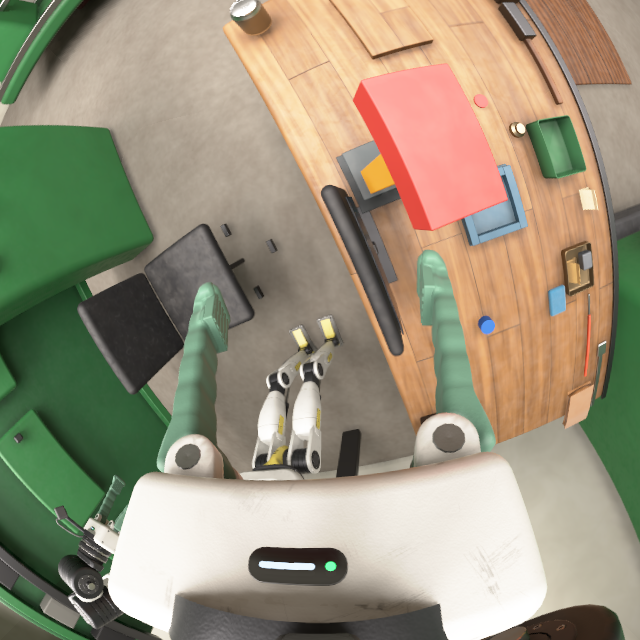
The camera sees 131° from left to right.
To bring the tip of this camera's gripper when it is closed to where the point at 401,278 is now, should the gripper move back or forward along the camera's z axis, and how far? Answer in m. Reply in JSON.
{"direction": "forward", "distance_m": 0.554}

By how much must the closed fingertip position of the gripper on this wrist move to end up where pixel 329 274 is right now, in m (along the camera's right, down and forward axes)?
(0.057, -0.247, 1.463)

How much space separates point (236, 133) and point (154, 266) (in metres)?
0.908

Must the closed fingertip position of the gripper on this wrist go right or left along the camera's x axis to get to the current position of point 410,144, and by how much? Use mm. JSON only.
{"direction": "right", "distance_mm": 75}

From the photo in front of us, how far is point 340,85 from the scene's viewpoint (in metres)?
0.533

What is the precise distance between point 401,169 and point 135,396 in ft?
7.013

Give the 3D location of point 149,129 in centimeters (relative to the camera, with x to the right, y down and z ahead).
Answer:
(-118.1, -131.9, 136.6)

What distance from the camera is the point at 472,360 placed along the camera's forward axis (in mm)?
796

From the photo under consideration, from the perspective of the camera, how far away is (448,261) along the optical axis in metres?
0.686

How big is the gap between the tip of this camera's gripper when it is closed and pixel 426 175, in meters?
0.136

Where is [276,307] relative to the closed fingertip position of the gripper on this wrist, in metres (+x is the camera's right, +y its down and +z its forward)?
(-0.279, -0.059, 1.613)

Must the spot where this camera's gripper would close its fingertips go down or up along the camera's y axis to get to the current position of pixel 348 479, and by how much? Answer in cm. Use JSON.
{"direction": "down", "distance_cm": 5.7}

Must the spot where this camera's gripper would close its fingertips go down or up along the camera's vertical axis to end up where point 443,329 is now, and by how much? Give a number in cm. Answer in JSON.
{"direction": "down", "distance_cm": 2.5}

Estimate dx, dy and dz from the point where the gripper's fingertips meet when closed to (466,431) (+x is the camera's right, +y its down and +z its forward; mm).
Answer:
(41, 52, -110)

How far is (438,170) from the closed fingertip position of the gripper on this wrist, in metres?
0.147

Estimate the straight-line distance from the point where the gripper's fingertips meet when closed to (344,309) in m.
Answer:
1.550

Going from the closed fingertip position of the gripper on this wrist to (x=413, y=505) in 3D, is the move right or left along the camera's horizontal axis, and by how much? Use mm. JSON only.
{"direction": "right", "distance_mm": 20}

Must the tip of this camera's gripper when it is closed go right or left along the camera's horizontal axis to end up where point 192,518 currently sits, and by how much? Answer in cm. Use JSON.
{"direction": "left", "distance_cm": 2.8}

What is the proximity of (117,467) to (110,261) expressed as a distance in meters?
1.330

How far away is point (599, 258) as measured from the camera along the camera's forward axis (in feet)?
1.854
